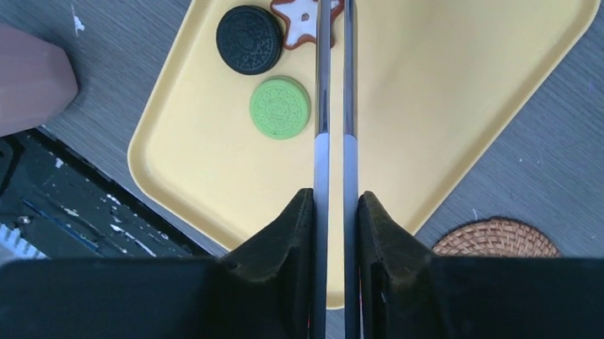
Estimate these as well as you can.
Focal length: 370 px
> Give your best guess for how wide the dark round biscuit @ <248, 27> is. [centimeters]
roughly 4.6cm
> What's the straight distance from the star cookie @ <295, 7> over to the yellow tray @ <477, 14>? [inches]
roughly 4.6in
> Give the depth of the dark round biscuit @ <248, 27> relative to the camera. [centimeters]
roughly 24.4cm
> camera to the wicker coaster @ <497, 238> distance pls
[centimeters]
roughly 26.6cm
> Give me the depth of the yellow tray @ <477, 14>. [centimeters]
roughly 22.9cm
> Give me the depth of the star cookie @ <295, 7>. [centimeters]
roughly 23.6cm
